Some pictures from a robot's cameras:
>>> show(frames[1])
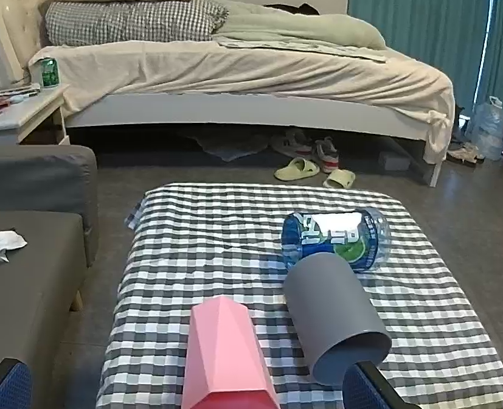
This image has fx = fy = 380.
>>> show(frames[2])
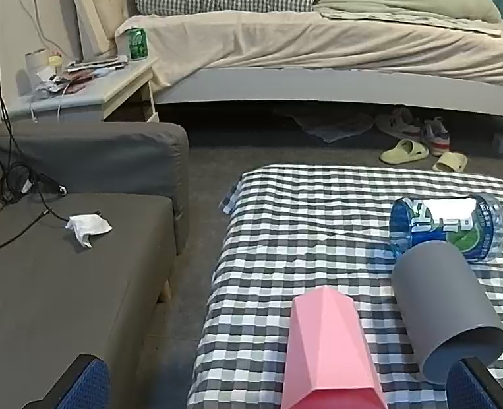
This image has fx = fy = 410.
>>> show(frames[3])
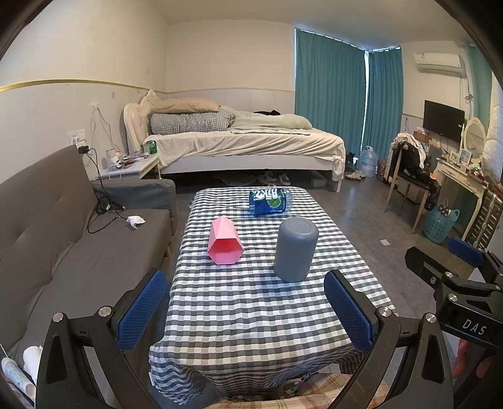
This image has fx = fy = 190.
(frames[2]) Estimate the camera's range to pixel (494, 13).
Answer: 5.8 ft
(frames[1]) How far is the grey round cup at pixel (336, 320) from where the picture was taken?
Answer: 0.9 ft
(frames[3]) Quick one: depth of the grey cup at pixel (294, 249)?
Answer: 1.0 ft
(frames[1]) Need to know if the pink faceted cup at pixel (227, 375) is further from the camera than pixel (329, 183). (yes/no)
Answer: no
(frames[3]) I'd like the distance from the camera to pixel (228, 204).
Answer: 2.0 ft
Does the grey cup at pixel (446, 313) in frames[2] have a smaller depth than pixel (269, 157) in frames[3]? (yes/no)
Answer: yes
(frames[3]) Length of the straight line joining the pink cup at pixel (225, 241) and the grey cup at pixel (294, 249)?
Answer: 0.4 ft
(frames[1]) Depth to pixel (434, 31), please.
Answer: 9.8 ft
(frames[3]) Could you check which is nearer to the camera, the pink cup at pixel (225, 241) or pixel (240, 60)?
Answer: the pink cup at pixel (225, 241)
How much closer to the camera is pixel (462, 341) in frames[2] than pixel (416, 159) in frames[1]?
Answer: 5.6 ft
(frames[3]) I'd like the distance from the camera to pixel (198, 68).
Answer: 7.9 ft
